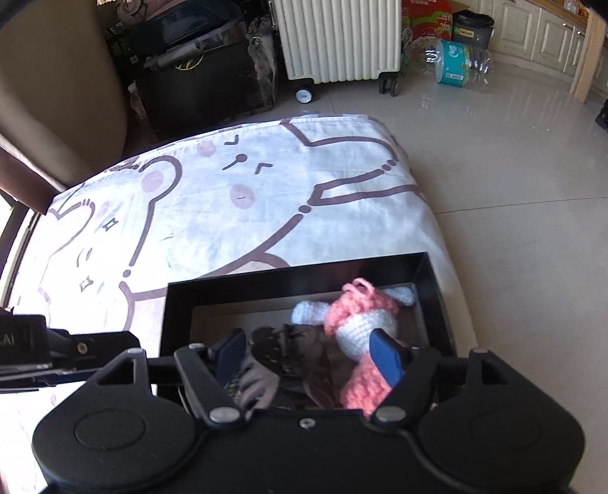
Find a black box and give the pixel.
(266, 279)
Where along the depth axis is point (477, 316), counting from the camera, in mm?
398
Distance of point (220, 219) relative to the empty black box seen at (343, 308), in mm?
Not found
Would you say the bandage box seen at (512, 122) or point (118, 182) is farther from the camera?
No bandage box in this image
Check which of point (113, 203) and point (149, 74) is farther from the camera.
point (149, 74)
